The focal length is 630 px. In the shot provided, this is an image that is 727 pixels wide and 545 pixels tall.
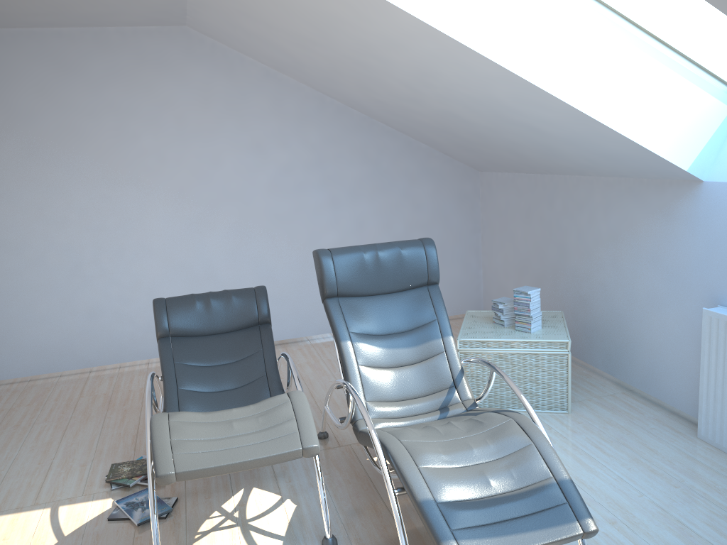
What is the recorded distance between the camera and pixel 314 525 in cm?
312

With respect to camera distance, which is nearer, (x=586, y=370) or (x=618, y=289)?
(x=618, y=289)

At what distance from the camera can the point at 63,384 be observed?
17.6 feet

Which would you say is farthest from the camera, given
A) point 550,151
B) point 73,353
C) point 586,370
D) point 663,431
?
point 73,353

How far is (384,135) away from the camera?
6040 mm

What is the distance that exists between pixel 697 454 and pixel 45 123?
5331 millimetres

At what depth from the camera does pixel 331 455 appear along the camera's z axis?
3829mm

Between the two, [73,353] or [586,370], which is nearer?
[586,370]

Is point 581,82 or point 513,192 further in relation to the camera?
point 513,192

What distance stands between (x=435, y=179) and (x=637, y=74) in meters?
2.96

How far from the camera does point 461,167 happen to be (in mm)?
6311

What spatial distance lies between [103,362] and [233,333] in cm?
225

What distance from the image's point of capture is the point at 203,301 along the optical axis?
408 cm

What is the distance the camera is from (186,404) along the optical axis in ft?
11.8

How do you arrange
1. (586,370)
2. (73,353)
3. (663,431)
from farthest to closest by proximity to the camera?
(73,353) > (586,370) > (663,431)

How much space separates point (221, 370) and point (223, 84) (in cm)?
288

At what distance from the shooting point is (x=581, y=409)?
13.9ft

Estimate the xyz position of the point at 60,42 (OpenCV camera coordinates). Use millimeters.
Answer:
(-2481, -1888, 5158)

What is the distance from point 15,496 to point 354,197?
3.70 metres

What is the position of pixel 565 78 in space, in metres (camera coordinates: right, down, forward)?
(1.05, -1.01, 3.28)

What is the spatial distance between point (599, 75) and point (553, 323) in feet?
5.92

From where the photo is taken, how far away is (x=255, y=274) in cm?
593

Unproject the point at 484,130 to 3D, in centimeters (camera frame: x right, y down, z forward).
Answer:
(89, -104, 461)
